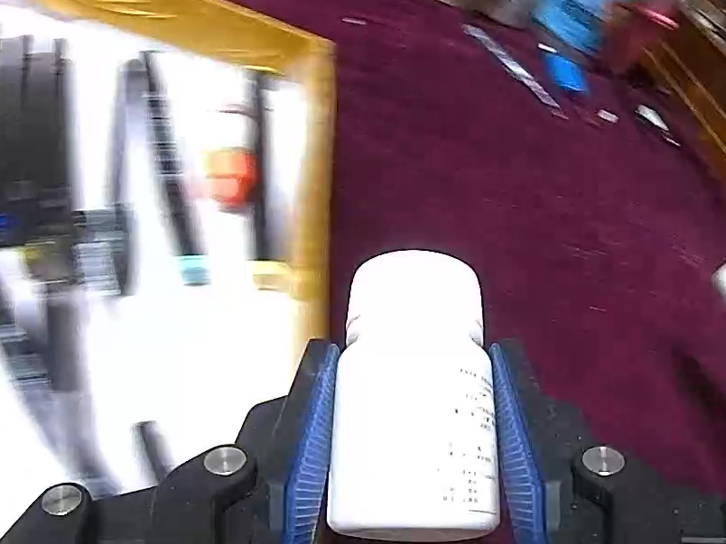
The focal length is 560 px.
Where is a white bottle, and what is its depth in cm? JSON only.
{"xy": [412, 456], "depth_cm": 9.0}
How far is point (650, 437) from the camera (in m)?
0.27
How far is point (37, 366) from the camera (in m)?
0.14
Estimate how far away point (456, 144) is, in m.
0.38
